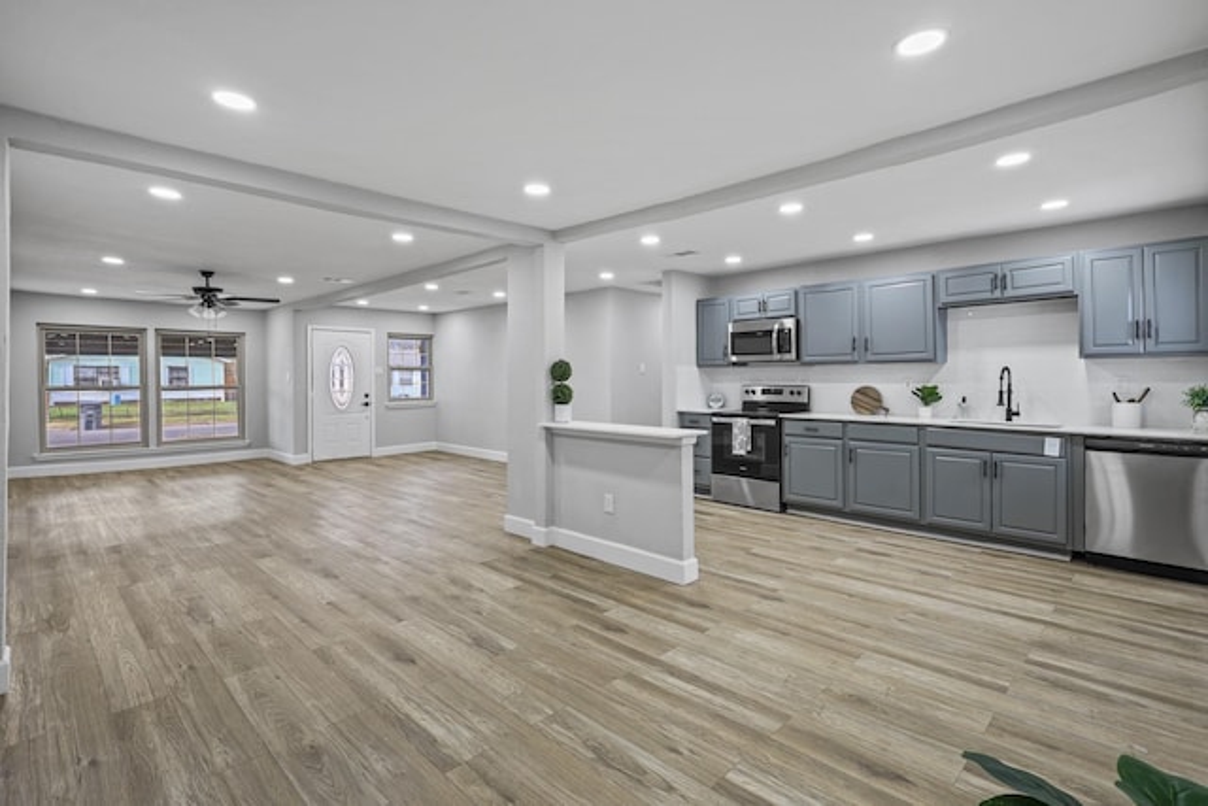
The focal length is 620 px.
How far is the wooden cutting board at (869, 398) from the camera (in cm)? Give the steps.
Edges: (851, 407), (888, 407)
Physical size ~ 35.0 cm
Size in the image = 888 - 851 = 37 px
Depth = focal length * physical size / size in the image = 620 * 35.0 / 37 = 586.5 cm
